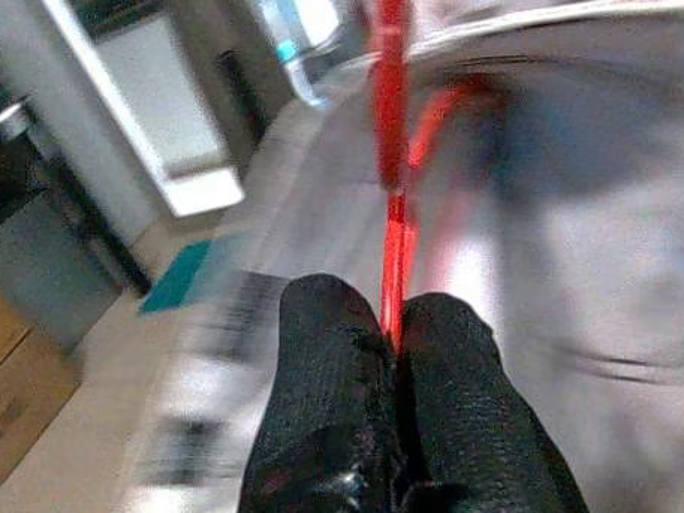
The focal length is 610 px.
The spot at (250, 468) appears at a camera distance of 63 mm.
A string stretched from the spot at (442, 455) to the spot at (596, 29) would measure 100 mm.
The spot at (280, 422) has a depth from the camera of 65 mm.
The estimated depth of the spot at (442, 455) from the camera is 63 mm.
